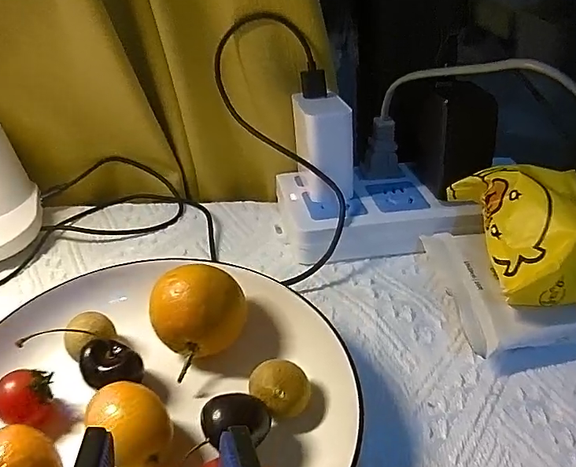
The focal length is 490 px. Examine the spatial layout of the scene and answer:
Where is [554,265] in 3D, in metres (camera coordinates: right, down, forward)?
(0.129, 0.009, 0.206)

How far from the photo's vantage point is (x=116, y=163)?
1.163ft

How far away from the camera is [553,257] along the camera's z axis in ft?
0.68

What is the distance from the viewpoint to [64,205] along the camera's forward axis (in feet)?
1.18

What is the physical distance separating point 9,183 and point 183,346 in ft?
0.69

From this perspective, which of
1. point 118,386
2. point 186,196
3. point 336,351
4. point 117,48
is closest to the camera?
point 118,386

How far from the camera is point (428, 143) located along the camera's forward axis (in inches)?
11.41

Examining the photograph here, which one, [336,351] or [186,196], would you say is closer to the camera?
[336,351]

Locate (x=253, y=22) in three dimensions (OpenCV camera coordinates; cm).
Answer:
(-1.4, -12.6, 27.0)

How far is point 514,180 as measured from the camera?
236mm

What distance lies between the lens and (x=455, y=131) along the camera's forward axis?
10.58 inches

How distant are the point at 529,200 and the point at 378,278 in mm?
98

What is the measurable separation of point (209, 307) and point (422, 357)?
0.352 feet

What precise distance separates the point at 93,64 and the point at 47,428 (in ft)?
0.74

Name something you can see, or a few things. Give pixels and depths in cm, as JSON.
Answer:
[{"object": "white plate", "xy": [338, 366], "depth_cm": 19.0}]

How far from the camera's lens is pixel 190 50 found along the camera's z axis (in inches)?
11.31

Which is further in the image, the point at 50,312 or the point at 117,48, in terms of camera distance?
the point at 117,48

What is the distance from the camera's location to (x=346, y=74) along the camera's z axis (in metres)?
0.34
